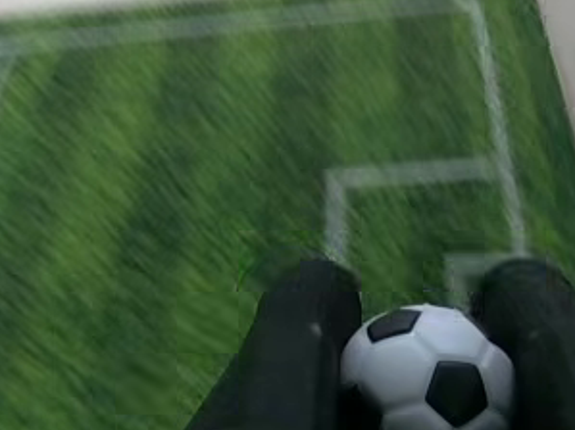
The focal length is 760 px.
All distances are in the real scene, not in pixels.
Please give distance of the spot at 360,70 from the spot at 275,81.
My estimate is 0.016 m.
What's the depth of the spot at 225,114 in this frame?
Depth: 0.146 m.
Any soccer ball in view?
Yes.
